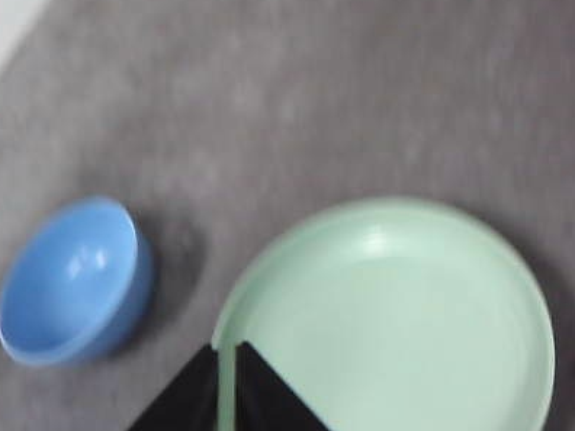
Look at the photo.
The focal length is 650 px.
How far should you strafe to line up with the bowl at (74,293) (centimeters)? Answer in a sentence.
Lining my fingers up with the bowl at (74,293) takes a sideways move of 12.5 cm left.
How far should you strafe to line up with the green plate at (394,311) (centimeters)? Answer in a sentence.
Lining my fingers up with the green plate at (394,311) takes a sideways move of 10.2 cm right.
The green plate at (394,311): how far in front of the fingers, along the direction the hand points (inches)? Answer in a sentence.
Counting only the direction the gripper points, the green plate at (394,311) is ahead of the jaw tips by 9.5 in.
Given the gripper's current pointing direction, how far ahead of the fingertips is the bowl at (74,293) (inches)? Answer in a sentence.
The fingertips would draw even with the bowl at (74,293) after a forward move of 15.1 in.
